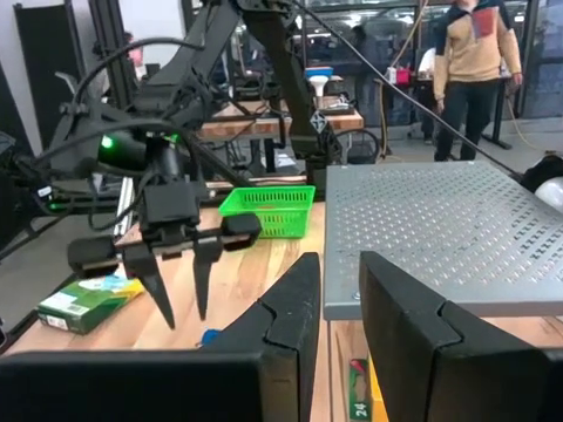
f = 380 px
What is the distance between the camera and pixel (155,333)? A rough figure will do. around 440 mm
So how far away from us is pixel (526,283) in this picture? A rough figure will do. around 238 mm
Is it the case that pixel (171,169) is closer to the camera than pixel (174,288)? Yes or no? yes
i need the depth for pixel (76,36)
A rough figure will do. around 3246 mm
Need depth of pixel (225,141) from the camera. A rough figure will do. around 1766 mm
